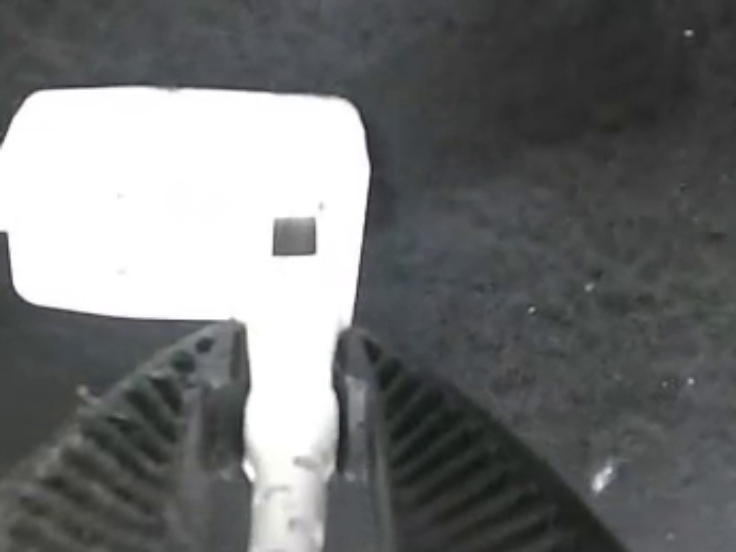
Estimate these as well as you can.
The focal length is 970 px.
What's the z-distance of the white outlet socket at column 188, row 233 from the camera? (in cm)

13.2

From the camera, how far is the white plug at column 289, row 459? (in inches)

4.8

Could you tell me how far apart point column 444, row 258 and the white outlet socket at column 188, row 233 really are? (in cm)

4.6

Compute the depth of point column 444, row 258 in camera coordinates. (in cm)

15.8

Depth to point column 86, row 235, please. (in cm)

13.4

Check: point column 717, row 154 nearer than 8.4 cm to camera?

No

